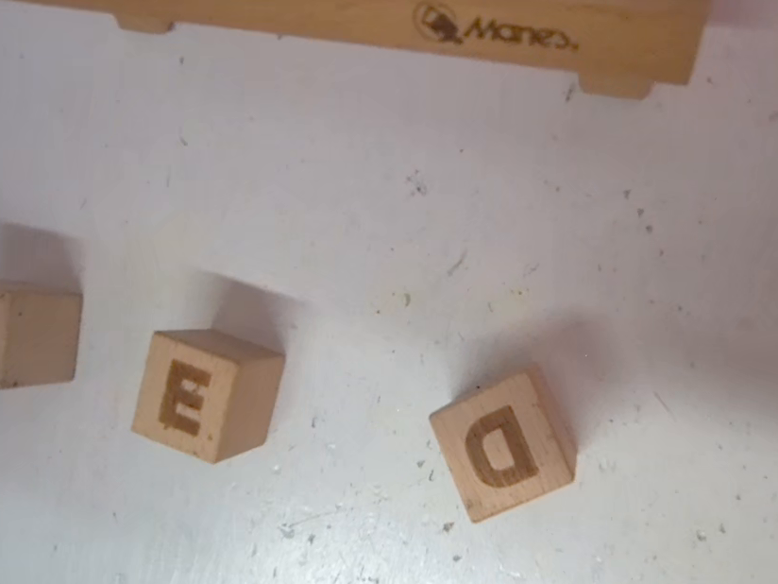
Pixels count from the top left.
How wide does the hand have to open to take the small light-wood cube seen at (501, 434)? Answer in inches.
About 1.3 inches

